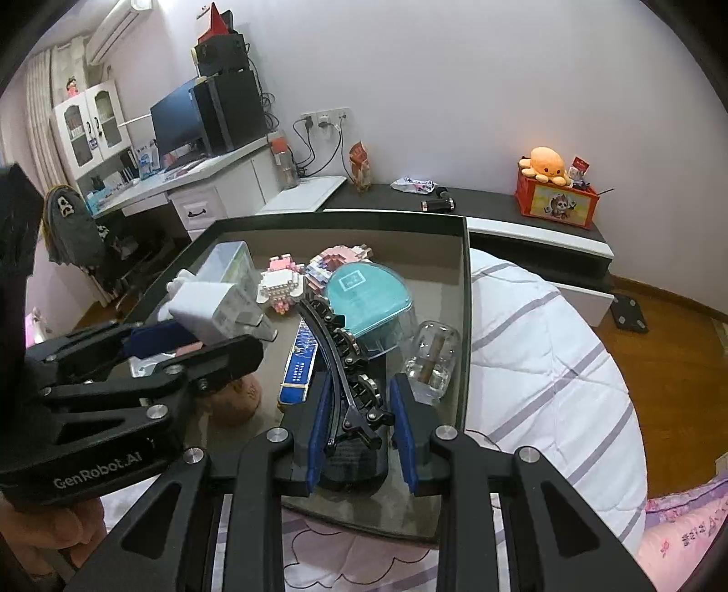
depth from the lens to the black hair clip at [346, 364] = 12.5 centimetres
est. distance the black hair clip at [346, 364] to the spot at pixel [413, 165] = 124.5 centimetres
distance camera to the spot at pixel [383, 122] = 102.1 centimetres
